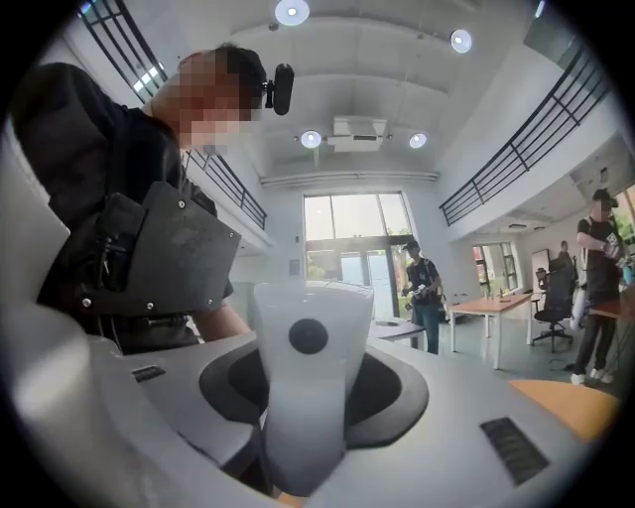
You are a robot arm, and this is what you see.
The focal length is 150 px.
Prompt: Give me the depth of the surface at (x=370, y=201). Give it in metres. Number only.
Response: 5.558

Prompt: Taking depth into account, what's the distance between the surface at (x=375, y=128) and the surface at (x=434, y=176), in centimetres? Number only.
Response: 321.0

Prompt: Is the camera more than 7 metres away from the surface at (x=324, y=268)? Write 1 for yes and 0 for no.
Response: 0

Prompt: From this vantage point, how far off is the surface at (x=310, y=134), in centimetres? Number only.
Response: 369.7

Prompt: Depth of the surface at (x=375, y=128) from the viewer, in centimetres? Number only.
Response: 365.8

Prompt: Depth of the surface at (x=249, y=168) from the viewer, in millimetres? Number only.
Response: 4265

